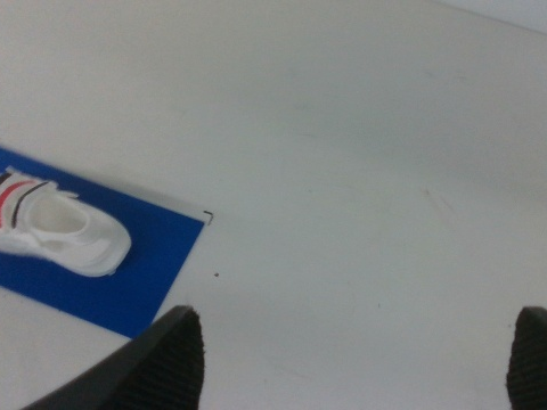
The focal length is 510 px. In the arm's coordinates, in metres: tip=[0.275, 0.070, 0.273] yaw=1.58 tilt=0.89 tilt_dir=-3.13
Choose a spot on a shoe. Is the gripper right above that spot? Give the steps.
Shoe: at (45, 222)
Spot straight below the gripper: below the image
Offset right in the image ≈ -0.209 m
Offset up in the image ≈ 0.143 m
Image right, in the arm's axes = (cos(yaw), sin(yaw)) = (cos(1.58), sin(1.58)) = (-0.009, 1.000)
Image up, in the arm's axes = (-sin(yaw), cos(yaw)) = (-1.000, -0.009)
Move = offset right × image right + offset up × image up = -0.209 × (-0.009, 1.000) + 0.143 × (-1.000, -0.009) = (-0.141, -0.210) m
New position = tip + move = (0.275, 0.070) + (-0.141, -0.210) = (0.134, -0.140) m
Distance to move = √((-0.141)² + (-0.210)²) = 0.253 m
Lined up (within 0.02 m)? 0.253 ≥ 0.02, so no
